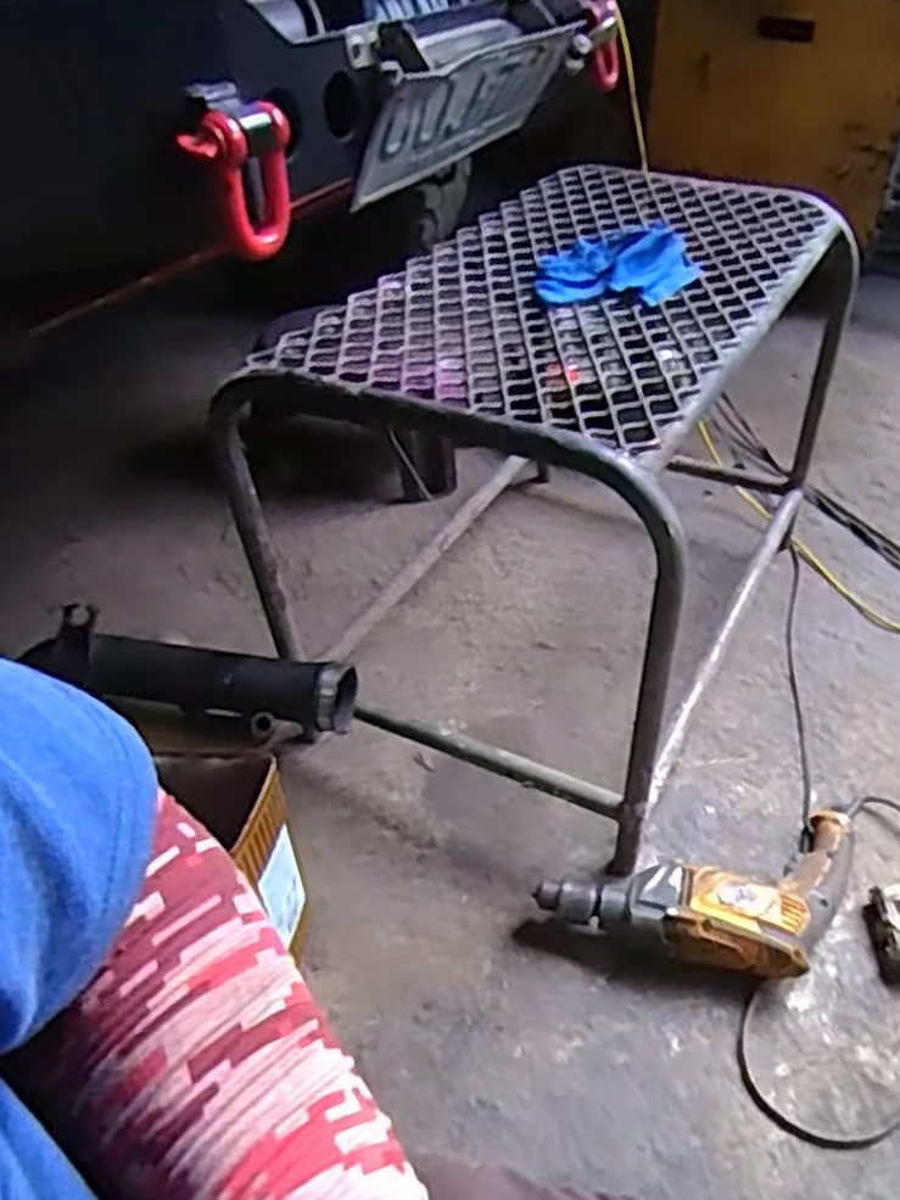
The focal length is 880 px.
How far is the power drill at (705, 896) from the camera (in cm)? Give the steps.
Edge pixels: (538, 907), (852, 824)
Actual size ≈ 32.2 cm
Apparent size = √((852 − 538)² + (907 − 824)²) = 325 px
Depth = focal length × actual size ÷ apparent size = 880 × 32.2 ÷ 325 = 87.2 cm
